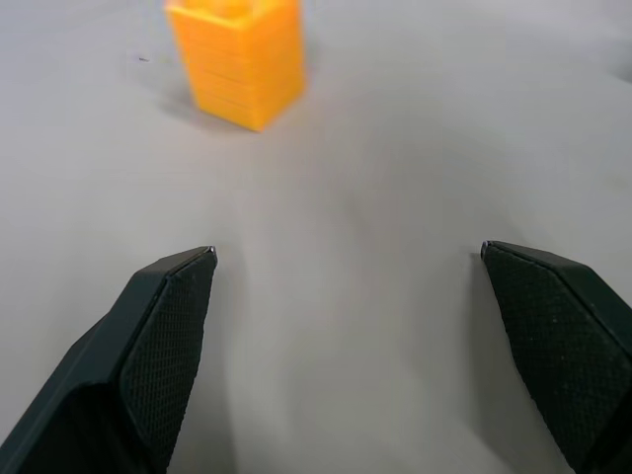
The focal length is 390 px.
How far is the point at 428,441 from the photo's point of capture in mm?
78

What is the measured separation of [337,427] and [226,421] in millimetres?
24

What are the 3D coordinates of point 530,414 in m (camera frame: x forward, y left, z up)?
(0.082, -0.046, -0.038)

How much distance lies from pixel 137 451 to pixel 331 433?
0.121 feet

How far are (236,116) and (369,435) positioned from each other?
109 mm

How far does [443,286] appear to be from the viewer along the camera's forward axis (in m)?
0.099

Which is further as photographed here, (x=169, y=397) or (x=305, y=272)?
(x=305, y=272)

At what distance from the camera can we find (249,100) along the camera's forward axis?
12.8 cm

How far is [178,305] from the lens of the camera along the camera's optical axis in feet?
0.243

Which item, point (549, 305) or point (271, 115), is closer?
point (549, 305)

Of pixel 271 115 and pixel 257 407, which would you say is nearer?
pixel 257 407

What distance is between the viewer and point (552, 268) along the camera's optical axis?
0.072m

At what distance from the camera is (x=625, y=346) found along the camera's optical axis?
56mm

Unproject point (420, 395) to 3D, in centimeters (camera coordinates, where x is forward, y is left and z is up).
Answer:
(8.4, -2.3, -3.4)

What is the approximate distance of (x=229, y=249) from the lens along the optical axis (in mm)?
108

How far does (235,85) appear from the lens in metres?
0.126

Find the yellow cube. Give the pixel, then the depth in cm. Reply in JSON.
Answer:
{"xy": [237, 59], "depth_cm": 11.7}

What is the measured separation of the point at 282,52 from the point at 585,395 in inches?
4.82
